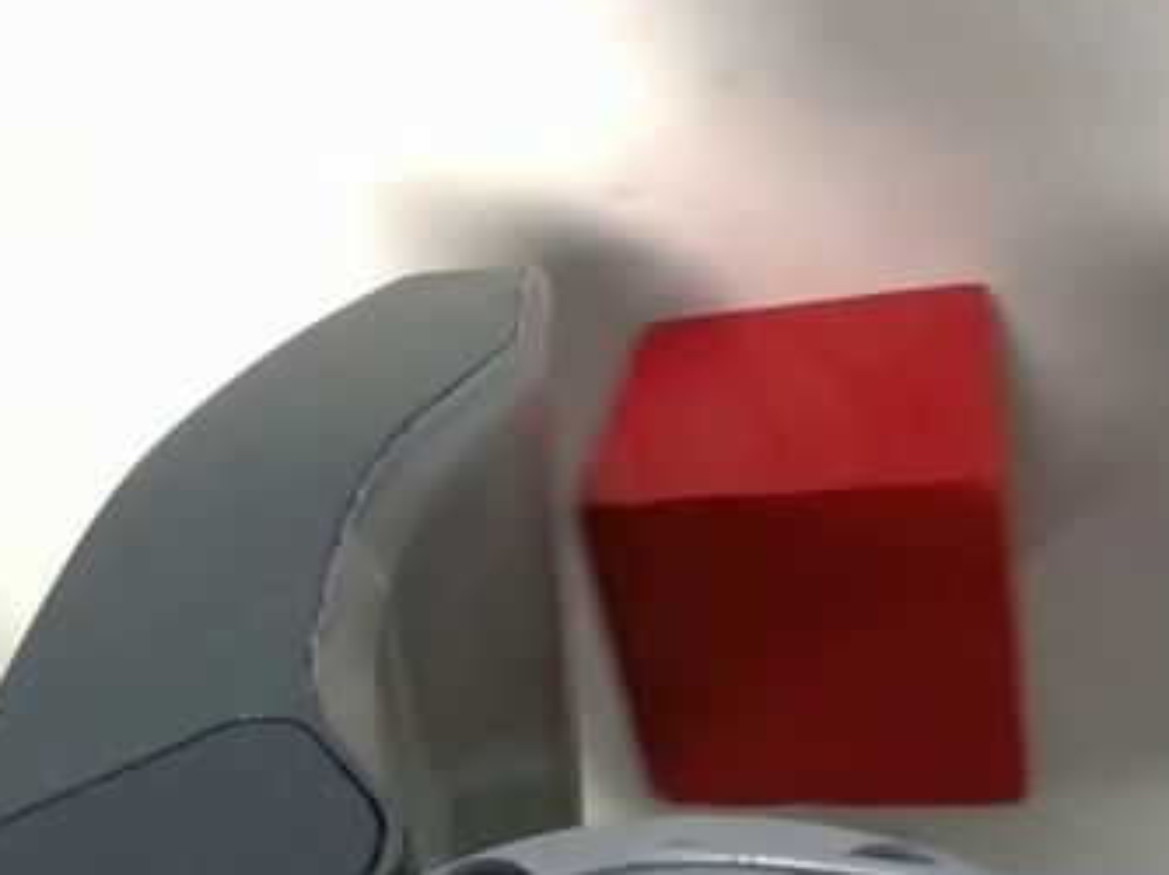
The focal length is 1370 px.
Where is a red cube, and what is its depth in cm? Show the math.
Location: (796, 502)
Opposite edges: (596, 566), (1008, 543)
Span in the image = sqrt((1008 - 596)**2 + (566 - 543)**2) = 413 px
Real span ~ 3.8 cm
Depth = focal length * real span / span in the image = 1370 * 3.8 / 413 = 12.6 cm
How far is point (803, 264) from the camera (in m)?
0.156
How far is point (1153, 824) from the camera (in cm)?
18.5
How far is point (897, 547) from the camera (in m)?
0.124
